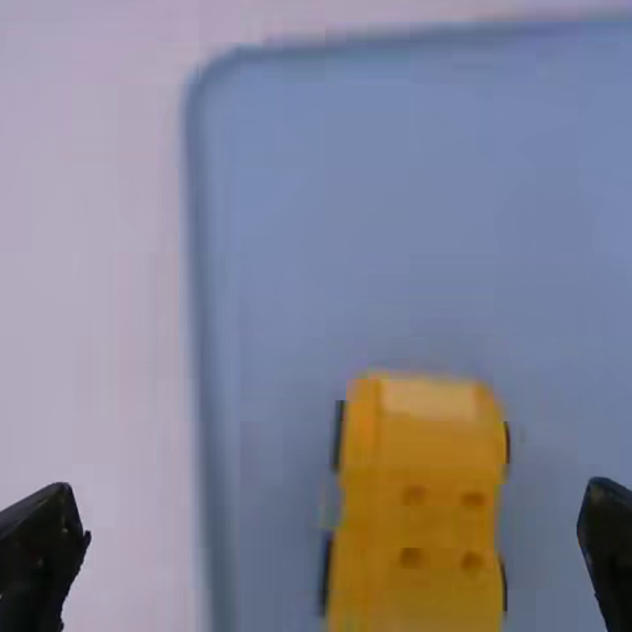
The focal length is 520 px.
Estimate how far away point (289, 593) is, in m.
0.198
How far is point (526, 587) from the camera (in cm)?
19.8
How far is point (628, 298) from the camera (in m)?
0.225
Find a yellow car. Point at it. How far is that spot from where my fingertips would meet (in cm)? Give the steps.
Where the fingertips would meet: pixel (330, 511), depth ≈ 9.5 cm
Yellow car: pixel (423, 441), depth ≈ 15.8 cm
Ahead = object depth - fingertip depth = 15.8 - 9.5 = 6.3 cm
Right of the fingertips ≈ 2.9 cm
Down from the fingertips ≈ 0.2 cm
Distance = sqrt(ahead^2 + right^2 + down^2) = sqrt(6.3^2 + 2.9^2 + 0.2^2) = 6.9 cm
